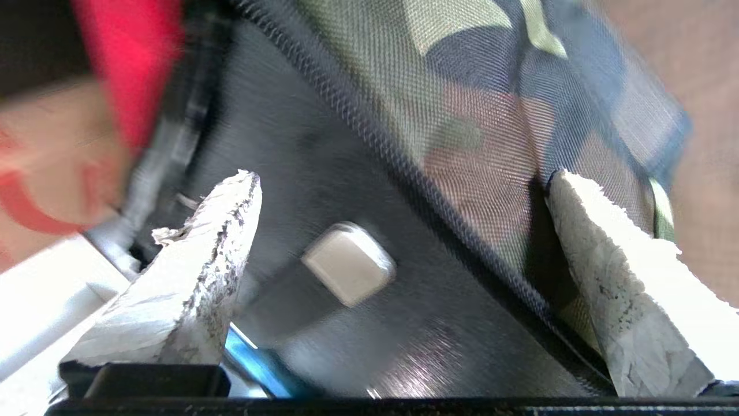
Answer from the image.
Along the camera's viewing axis, point 63,32 is 36.0 centimeters out.
